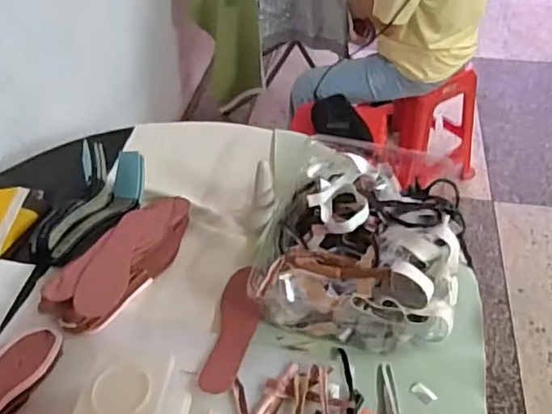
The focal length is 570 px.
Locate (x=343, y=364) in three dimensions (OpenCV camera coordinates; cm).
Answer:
(9.4, 22.0, 79.8)

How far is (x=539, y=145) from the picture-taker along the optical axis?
7.222 ft

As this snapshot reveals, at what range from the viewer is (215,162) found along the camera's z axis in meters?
1.116

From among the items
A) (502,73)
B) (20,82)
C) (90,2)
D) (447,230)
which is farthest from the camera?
(502,73)

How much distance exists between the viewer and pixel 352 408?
746 mm

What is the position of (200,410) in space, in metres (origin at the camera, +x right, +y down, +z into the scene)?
(-0.099, 0.264, 0.739)

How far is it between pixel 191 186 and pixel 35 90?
525 millimetres

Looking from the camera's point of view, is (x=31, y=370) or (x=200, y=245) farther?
(x=200, y=245)

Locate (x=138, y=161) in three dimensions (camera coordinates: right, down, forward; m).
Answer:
(-0.241, -0.080, 1.002)

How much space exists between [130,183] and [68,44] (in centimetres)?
62.4

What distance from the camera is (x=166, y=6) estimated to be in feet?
7.006

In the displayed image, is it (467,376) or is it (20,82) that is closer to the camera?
(467,376)

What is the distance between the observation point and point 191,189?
104.6 cm

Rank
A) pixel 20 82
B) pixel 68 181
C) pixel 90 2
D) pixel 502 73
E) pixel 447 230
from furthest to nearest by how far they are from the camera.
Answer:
pixel 502 73 → pixel 90 2 → pixel 20 82 → pixel 68 181 → pixel 447 230

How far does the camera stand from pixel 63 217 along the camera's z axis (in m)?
0.967

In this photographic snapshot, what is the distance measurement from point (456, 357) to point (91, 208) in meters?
0.639

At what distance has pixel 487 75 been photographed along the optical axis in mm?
2682

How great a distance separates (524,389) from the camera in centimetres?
151.6

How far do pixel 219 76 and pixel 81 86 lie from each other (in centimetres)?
73.4

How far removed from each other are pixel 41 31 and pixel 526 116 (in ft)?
6.137

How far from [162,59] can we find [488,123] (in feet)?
4.348

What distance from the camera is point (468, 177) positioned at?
2.077m

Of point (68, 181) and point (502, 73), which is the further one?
point (502, 73)
